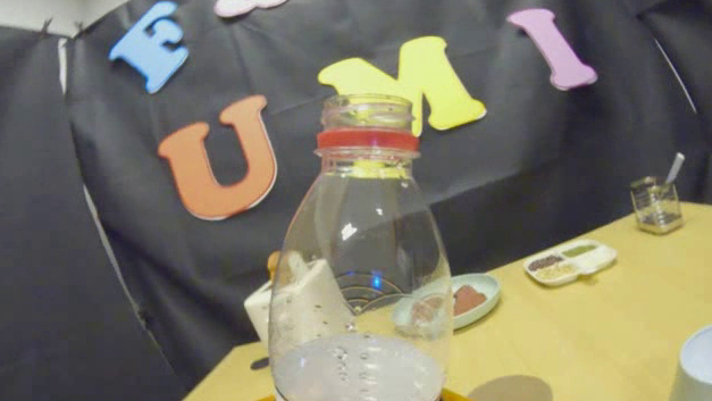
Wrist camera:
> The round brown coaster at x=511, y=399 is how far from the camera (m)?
0.29 m
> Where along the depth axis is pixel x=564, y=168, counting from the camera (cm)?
82 cm
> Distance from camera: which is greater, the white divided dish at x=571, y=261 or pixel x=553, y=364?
the white divided dish at x=571, y=261
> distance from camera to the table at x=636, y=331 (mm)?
318 mm
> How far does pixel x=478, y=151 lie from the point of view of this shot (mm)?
840 mm
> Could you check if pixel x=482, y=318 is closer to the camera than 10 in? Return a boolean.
false
